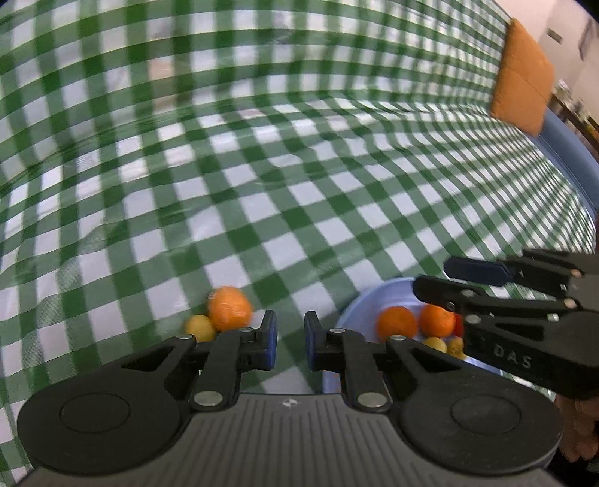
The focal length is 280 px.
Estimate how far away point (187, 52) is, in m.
0.288
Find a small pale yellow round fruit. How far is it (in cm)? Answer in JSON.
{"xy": [198, 325], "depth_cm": 20.8}
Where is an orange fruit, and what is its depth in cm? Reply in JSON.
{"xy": [229, 308], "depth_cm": 21.2}
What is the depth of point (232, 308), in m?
0.213
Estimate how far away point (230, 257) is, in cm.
25.9
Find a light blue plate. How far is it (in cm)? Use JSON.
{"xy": [360, 315], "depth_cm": 23.5}
